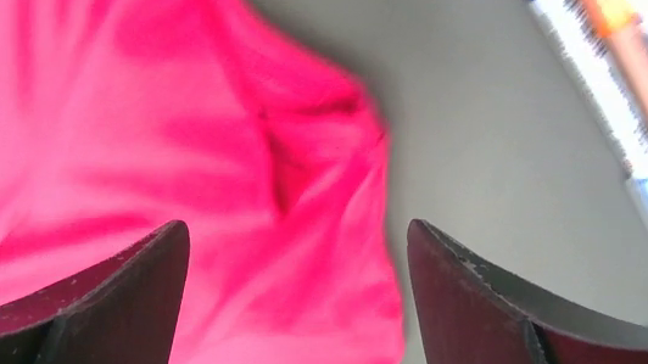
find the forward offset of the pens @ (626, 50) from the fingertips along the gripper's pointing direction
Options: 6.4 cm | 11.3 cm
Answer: 6.4 cm
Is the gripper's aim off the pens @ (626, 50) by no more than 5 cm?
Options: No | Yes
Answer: No
